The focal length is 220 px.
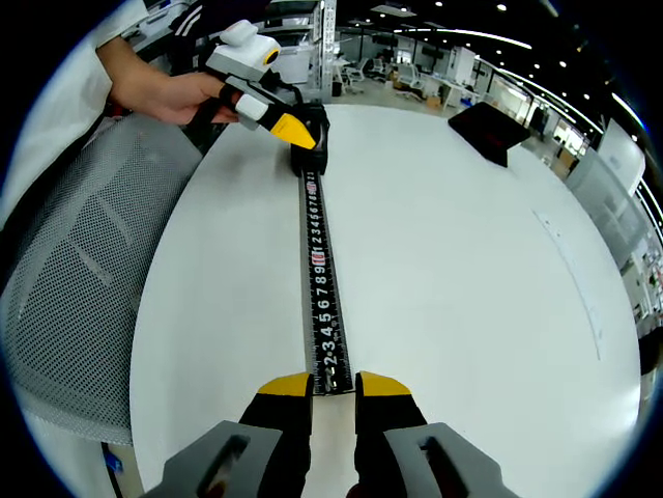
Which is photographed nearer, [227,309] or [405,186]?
[227,309]

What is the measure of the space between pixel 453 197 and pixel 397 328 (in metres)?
0.199

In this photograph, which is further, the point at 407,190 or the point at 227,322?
the point at 407,190

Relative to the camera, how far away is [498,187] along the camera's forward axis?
0.287 meters

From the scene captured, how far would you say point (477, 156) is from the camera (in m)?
0.352

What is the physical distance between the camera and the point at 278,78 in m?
0.811

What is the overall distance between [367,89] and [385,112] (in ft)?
12.412

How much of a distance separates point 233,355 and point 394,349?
4.59 inches

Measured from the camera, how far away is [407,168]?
11.27 inches

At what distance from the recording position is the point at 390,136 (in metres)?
0.354

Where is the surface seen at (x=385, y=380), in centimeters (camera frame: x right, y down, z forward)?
(2.4, 5.5, 9.1)

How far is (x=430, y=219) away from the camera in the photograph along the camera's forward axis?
226mm

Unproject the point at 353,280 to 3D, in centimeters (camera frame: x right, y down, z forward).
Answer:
(1.5, 1.5, 18.1)

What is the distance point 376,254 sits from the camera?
0.645 ft

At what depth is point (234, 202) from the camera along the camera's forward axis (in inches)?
9.20

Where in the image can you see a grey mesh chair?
[73, 312]

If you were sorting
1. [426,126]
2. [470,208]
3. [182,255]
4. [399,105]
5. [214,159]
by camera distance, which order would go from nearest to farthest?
[182,255]
[470,208]
[214,159]
[426,126]
[399,105]

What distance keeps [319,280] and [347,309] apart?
0.102 feet
